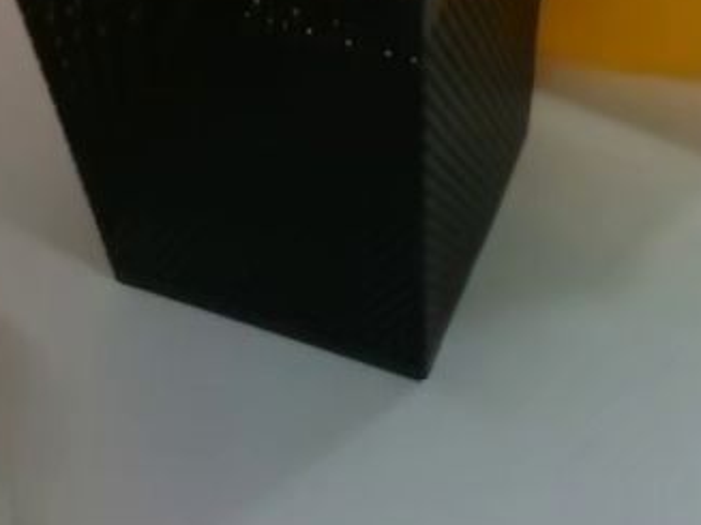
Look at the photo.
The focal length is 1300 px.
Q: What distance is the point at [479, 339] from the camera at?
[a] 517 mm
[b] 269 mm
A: [b] 269 mm
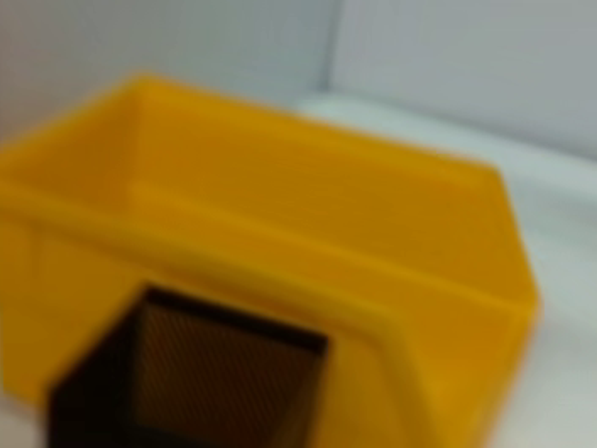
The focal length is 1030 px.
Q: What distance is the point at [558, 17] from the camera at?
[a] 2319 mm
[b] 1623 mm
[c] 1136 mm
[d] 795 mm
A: [d] 795 mm
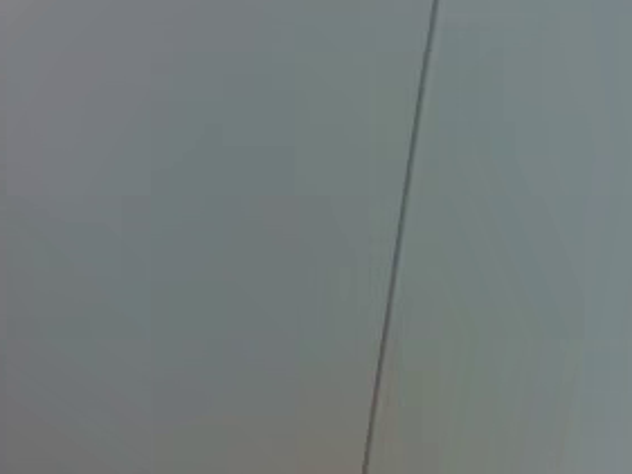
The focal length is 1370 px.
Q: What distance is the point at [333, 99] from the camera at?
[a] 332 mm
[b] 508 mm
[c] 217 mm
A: [b] 508 mm
